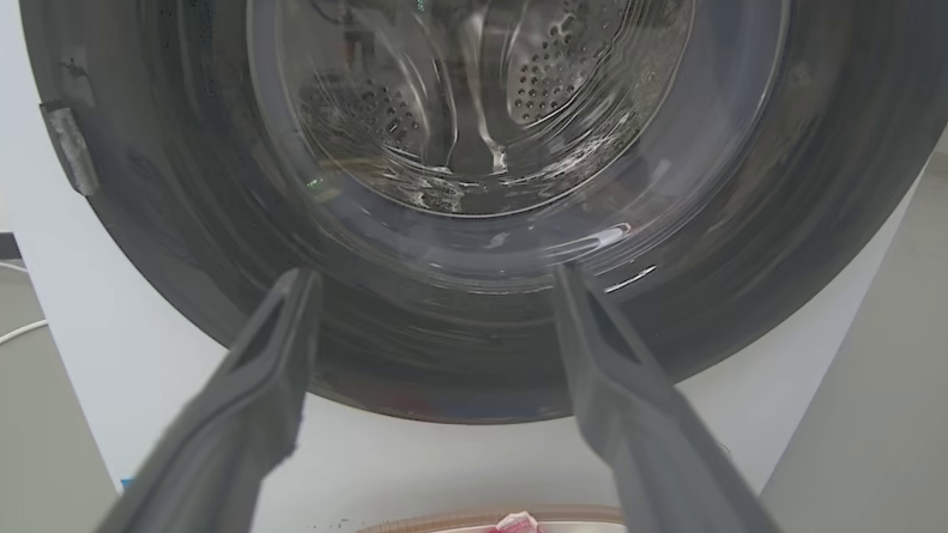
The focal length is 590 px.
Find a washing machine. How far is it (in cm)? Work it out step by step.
Location: (309, 78)
Opposite edges: (6, 188), (911, 188)
Apparent size = 911 − 6 = 905 px
Actual size ≈ 54.1 cm
Depth = focal length × actual size / apparent size = 590 × 54.1 / 905 = 35.3 cm
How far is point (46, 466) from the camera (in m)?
0.66
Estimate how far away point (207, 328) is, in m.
0.36
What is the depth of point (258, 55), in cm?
32.6
